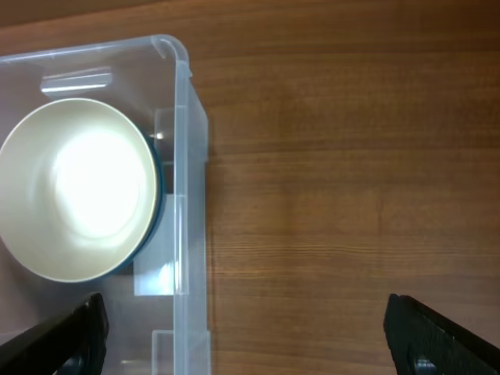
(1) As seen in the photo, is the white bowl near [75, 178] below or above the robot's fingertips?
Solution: above
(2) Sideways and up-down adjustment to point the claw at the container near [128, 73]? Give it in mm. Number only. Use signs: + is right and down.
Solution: (-133, -33)
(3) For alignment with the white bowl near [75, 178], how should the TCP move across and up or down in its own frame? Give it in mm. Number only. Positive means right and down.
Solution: (-219, 90)
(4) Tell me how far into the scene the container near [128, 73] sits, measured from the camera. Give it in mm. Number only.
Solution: 352
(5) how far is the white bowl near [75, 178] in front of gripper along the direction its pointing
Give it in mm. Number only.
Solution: 302
